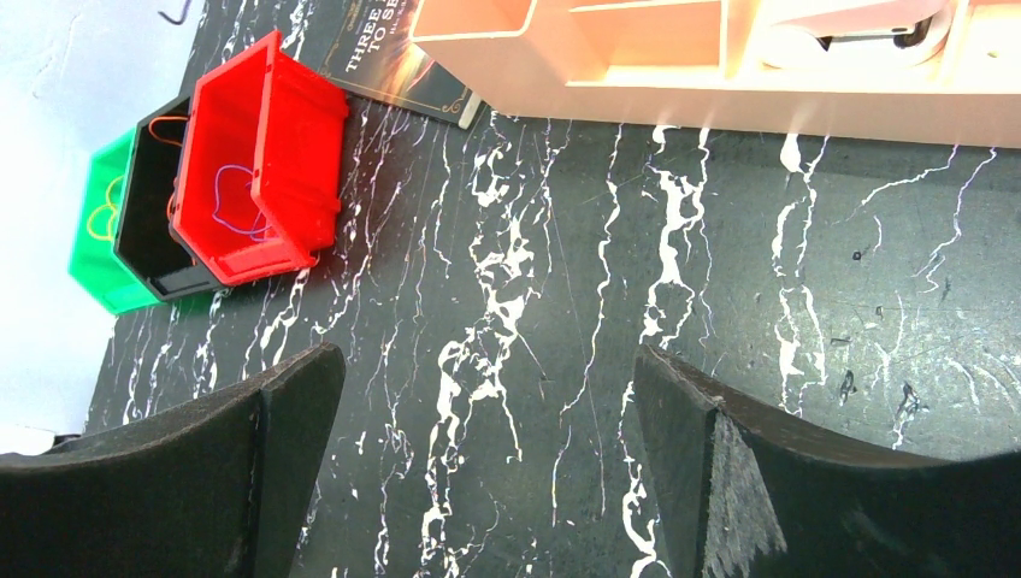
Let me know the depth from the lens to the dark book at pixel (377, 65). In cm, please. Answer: Estimated at 43.9 cm.
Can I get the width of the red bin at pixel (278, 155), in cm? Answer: It measures about 13.6 cm.
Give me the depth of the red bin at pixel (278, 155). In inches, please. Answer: About 15.3 in from the camera.
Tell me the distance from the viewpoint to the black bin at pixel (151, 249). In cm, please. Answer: About 51.4 cm.
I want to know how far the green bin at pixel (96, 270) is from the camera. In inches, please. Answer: Looks like 22.5 in.
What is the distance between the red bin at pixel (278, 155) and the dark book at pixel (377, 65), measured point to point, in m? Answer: My estimate is 0.119 m.
